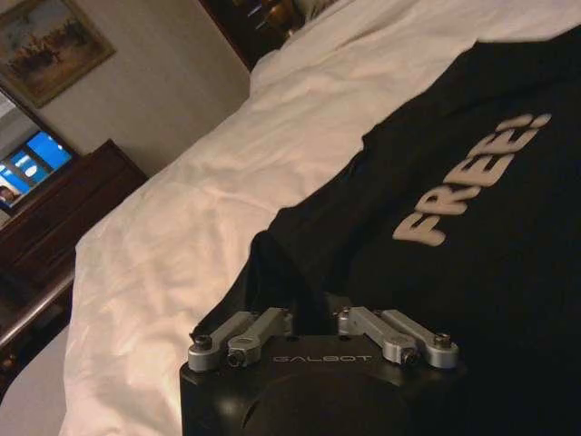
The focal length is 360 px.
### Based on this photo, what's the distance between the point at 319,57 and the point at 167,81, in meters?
2.491 m

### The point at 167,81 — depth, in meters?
3.281 m

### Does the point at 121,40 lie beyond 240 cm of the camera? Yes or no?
Yes

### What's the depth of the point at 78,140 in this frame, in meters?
2.965 m

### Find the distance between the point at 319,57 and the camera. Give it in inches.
49.2 in

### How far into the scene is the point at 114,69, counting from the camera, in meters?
3.051 m

